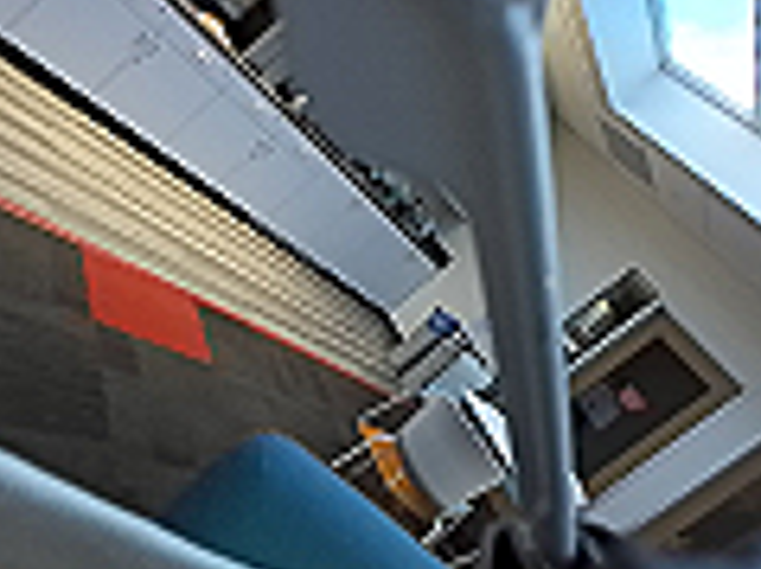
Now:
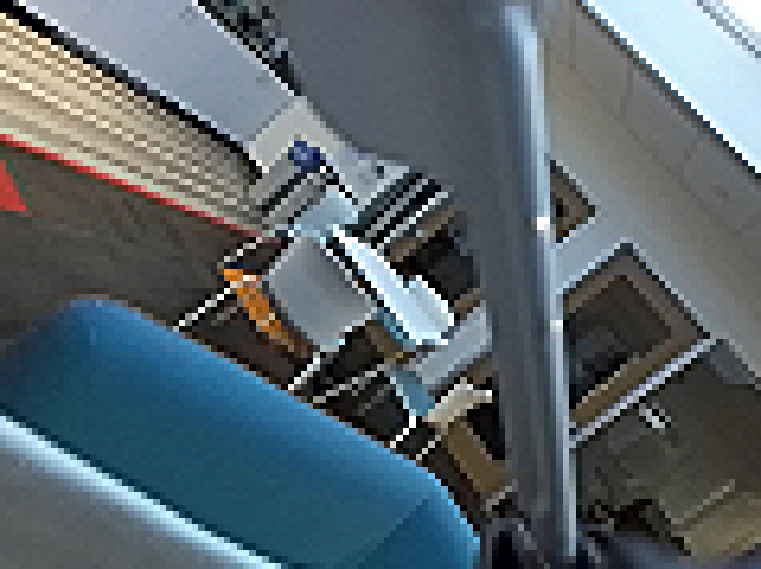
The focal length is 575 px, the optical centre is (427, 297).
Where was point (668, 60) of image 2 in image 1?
out of view
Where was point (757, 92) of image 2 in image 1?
out of view
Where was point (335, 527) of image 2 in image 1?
out of view
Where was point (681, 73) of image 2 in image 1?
out of view
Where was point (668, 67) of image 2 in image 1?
out of view
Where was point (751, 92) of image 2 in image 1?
out of view
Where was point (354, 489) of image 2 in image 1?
out of view
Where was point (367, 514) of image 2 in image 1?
out of view
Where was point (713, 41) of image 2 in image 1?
out of view
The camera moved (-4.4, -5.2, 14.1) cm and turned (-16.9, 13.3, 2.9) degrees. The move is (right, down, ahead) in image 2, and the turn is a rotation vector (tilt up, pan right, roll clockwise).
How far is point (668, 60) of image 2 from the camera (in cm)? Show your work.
Match in image 1: out of view, so can't triangulate
Estimated depth ~ 414.0 cm
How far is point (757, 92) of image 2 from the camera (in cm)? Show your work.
Match in image 1: out of view, so can't triangulate
Estimated depth ~ 401.4 cm
